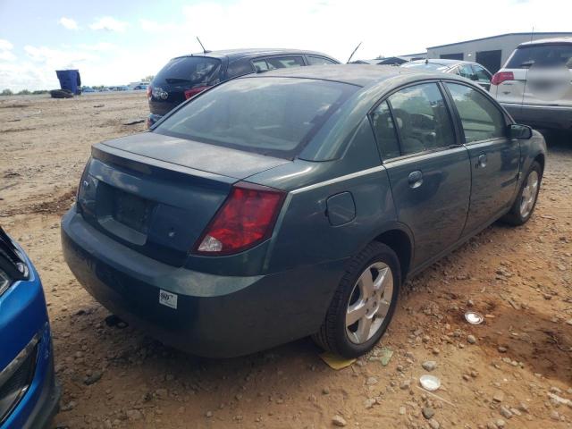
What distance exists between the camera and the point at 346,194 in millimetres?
2299

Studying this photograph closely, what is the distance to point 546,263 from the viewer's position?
3873mm

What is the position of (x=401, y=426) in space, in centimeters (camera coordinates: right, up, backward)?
(56, -102, -221)

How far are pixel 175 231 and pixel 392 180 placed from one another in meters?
1.23

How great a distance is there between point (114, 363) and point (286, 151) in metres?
1.56

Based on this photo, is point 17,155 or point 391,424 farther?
point 17,155

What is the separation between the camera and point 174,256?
210cm

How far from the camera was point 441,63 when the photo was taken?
995 cm

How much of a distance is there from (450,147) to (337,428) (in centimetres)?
198

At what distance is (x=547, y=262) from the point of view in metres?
3.89

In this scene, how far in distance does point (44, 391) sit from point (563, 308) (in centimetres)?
319

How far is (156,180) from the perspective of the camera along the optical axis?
223 cm

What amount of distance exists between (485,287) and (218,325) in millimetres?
2356

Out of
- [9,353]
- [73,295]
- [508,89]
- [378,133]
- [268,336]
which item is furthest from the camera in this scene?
[508,89]

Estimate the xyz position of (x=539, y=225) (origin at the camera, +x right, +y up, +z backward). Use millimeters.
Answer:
(2584, -114, -4691)

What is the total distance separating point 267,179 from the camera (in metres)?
2.09

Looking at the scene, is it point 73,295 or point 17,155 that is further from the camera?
point 17,155

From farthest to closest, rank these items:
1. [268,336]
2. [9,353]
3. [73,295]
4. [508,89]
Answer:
[508,89]
[73,295]
[268,336]
[9,353]

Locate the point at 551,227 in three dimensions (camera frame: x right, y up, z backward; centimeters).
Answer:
(267, -13, -462)

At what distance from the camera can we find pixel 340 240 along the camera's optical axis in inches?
88.9

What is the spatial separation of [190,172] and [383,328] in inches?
59.8

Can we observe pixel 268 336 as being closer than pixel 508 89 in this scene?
Yes

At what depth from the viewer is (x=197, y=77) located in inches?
265
